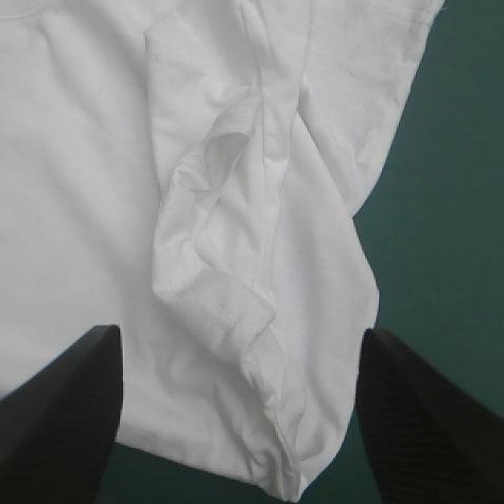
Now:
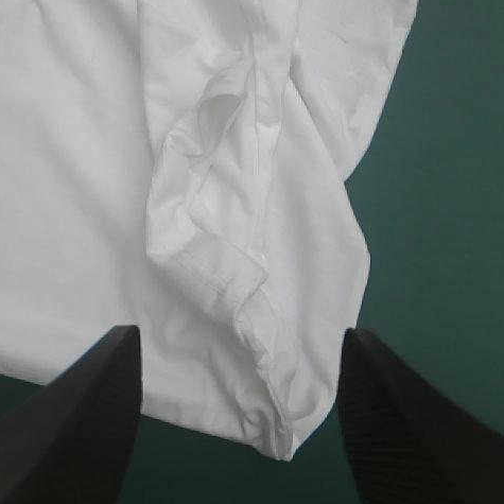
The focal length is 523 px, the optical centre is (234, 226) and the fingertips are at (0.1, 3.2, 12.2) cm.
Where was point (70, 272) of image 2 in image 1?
[75, 306]
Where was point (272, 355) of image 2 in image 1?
[280, 396]
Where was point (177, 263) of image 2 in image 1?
[184, 301]
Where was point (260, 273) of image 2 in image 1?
[268, 312]
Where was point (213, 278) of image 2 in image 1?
[220, 317]
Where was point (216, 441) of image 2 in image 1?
[223, 481]
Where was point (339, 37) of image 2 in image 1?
[347, 72]
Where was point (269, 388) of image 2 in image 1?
[276, 430]
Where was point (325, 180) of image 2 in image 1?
[333, 215]
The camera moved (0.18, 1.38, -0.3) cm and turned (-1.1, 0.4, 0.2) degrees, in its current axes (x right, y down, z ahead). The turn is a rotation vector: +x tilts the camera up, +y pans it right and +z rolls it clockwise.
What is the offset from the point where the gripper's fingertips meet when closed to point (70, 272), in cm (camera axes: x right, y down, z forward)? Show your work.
In image 1: (75, 306)
Lens distortion: small
Corrected for the turn = (75, 306) rotated by (1.1, -0.4, -0.2) degrees = (72, 296)
Parallax in y = 296 - 272 = 24 px
Pixels from centre = 296 - 226 = 70 px
Depth = (focal length * move down - pixels from centre * move ahead) / parallax = (523 * 1.38 - 70 * (-0.3)) / 24 = (721.74 - (-21)) / 24 = 742.74 / 24 = 30.9 cm
Right of the camera = (x - centre x) * depth / focal length = (70 - 234) * 30.9 / 523 = -9.7 cm
Down from the camera = (y - centre y) * depth / focal length = (272 - 226) * 30.9 / 523 = 2.7 cm
From the fingertips = (right, down, depth) - fingertips = (-9.7, 2.7, 30.9) - (0.1, 3.2, 12.2) = (-9.8, -0.5, 18.7) cm
Between the fingers? no
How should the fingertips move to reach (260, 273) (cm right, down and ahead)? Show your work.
In image 1: (268, 312)
Lens distortion: small
Corrected for the turn = (268, 312) rotated by (1.1, -0.4, -0.2) degrees = (265, 302)
Parallax in y = 302 - 273 = 29 px
Pixels from centre = 302 - 226 = 76 px
Depth = (focal length * move down - pixels from centre * move ahead) / parallax = (523 * 1.38 - 76 * (-0.3)) / 29 = (721.74 - (-22.8)) / 29 = 744.54 / 29 = 25.7 cm
Right of the camera = (x - centre x) * depth / focal length = (260 - 234) * 25.7 / 523 = 1.3 cm
Down from the camera = (y - centre y) * depth / focal length = (273 - 226) * 25.7 / 523 = 2.3 cm
From the fingertips = (right, down, depth) - fingertips = (1.3, 2.3, 25.7) - (0.1, 3.2, 12.2) = (1.2, -0.9, 13.5) cm
Between the fingers? no
